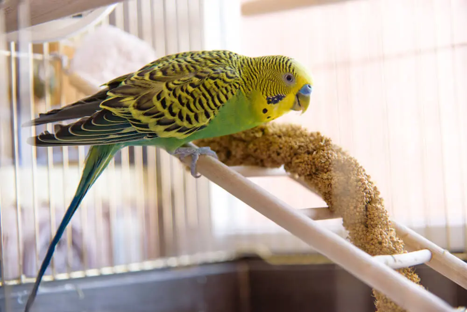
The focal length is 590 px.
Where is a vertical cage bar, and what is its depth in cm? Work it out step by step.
Location: (17, 154)
Opposite edges: (11, 42), (21, 281)
Apparent size = sqrt((21 - 11)^2 + (281 - 42)^2) = 239 px
Physical size: about 18.0 cm
Distance = focal length * physical size / apparent size = 590 * 18.0 / 239 = 44.4 cm
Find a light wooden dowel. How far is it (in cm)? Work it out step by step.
Location: (405, 258)
Opposite edges: (373, 258), (431, 256)
Apparent size = sqrt((431 - 373)^2 + (258 - 256)^2) = 58 px
Physical size: about 3.4 cm
Distance = focal length * physical size / apparent size = 590 * 3.4 / 58 = 34.6 cm
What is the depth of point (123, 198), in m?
0.571
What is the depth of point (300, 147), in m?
0.410
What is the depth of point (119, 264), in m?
0.546
